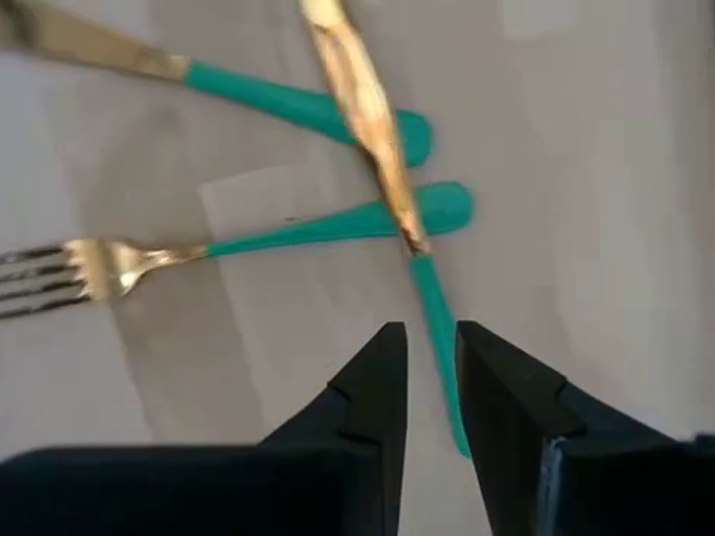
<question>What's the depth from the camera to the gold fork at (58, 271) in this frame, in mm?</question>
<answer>198mm</answer>
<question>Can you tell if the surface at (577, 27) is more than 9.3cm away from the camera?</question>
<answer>Yep</answer>
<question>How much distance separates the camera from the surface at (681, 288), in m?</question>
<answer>0.220m</answer>
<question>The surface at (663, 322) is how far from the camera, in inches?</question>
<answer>8.7in</answer>
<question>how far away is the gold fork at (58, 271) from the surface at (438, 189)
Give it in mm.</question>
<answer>157mm</answer>
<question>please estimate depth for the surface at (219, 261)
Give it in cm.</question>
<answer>20.2cm</answer>
